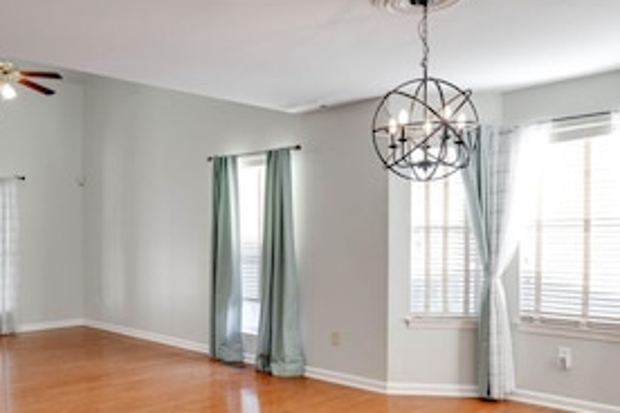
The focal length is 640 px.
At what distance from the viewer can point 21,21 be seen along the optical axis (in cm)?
327

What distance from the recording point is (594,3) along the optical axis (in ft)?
12.1

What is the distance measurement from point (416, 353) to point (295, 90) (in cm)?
242

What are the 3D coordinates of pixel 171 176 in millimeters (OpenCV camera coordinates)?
(-1723, -363, 7655)

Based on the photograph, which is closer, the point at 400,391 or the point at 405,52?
the point at 405,52

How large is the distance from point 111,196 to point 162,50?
4.90m

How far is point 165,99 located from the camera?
7.77 m

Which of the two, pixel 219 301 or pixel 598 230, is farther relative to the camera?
pixel 219 301

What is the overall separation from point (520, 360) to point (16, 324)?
5974mm

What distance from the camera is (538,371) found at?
549cm

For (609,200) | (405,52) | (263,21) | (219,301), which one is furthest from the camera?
(219,301)

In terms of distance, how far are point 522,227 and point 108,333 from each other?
5278 mm

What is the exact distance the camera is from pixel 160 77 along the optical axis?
461 cm

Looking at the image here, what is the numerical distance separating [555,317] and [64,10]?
429cm

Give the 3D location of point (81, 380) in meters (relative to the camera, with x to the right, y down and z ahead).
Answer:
(-2.11, 1.61, 5.46)

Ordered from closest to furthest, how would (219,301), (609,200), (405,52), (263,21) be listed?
(263,21) < (405,52) < (609,200) < (219,301)

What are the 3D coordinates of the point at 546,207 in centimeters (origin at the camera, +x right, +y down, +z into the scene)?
(177, 5, 554)

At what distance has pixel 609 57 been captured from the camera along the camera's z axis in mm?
4827

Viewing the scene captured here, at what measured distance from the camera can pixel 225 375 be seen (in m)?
6.01

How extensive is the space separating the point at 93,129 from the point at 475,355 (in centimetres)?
588

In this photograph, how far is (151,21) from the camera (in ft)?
11.3

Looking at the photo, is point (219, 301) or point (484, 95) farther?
point (219, 301)

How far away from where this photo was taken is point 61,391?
5.02 m
